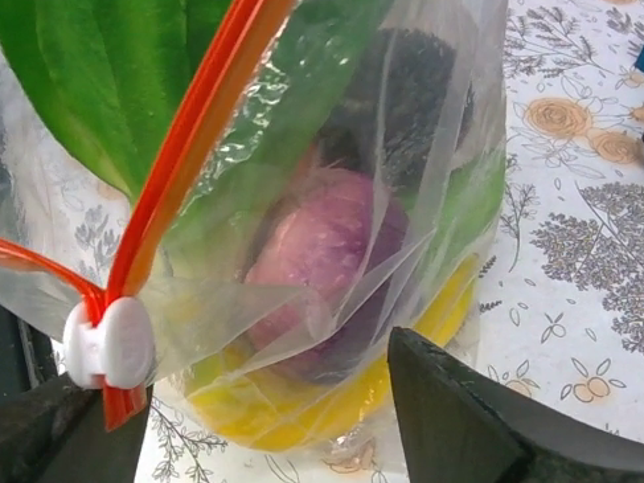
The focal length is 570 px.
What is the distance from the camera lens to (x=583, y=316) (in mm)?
292

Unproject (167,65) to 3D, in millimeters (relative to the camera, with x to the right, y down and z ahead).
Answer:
(-31, -35, 113)

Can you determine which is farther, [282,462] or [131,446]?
[282,462]

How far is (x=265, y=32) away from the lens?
89 mm

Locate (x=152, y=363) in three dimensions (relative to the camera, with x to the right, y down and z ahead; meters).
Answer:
(-0.031, 0.023, 0.103)

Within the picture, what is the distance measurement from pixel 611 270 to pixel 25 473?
0.30 m

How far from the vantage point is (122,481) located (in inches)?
4.52

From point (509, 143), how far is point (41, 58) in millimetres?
307

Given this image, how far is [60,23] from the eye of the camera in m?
0.11

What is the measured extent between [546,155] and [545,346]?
13.3cm

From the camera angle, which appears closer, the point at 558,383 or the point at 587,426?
the point at 587,426

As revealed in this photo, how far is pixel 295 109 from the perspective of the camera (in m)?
0.12

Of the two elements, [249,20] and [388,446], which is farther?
[388,446]

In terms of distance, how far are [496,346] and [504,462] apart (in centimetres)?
21.5

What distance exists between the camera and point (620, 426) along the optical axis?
0.842ft

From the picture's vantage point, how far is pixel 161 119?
0.12 metres

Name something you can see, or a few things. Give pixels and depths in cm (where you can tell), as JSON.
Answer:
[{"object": "white zipper slider", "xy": [110, 343], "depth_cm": 9.1}, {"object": "purple ball", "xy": [327, 253]}, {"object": "yellow banana", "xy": [327, 412], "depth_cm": 20.1}, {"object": "green leafy cabbage", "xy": [103, 41], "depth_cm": 11.2}]

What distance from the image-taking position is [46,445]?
0.08m
